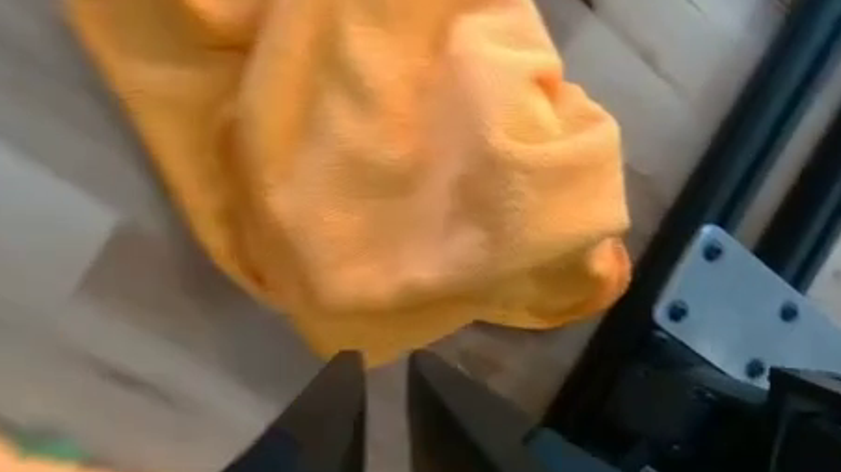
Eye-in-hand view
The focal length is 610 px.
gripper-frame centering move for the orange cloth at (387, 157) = right 0.7 centimetres, up 2.1 centimetres
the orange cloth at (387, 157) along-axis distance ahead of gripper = 10.5 centimetres
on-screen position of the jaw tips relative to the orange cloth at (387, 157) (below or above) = below
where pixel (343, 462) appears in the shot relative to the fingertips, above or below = below
